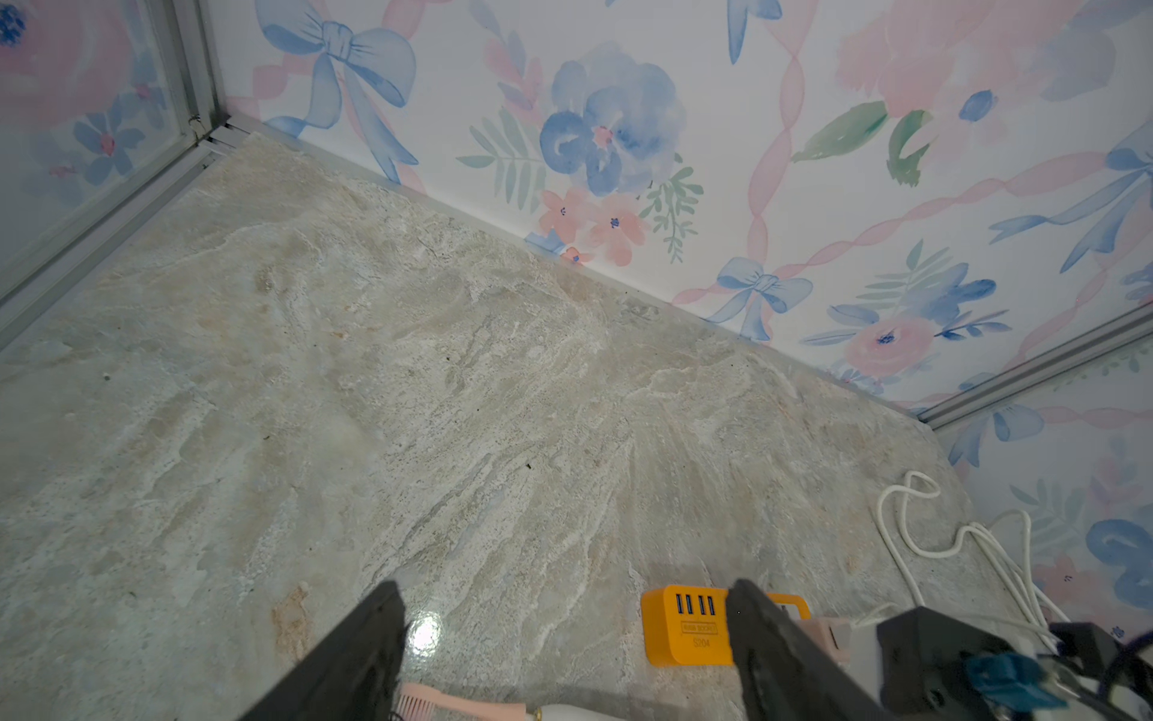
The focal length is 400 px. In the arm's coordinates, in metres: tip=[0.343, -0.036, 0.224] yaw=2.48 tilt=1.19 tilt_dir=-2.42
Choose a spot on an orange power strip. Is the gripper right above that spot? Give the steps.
Orange power strip: at (682, 611)
Spot straight below the gripper: (421, 670)
Error right in the image ≈ 0.181 m
Error up in the image ≈ 0.037 m
Image right, in the arm's axes = (cos(yaw), sin(yaw)) = (cos(2.48), sin(2.48)) = (-0.789, 0.614)
Image up, in the arm's axes = (-sin(yaw), cos(yaw)) = (-0.614, -0.789)
Move = error right × image right + error up × image up = 0.181 × (-0.789, 0.614) + 0.037 × (-0.614, -0.789) = (-0.166, 0.082) m
Goal = tip + move = (0.343, -0.036) + (-0.166, 0.082) = (0.177, 0.046) m
Length of the move = √((-0.166)² + 0.082²) = 0.185 m
Lined up (within 0.02 m)? 0.185 ≥ 0.02, so no
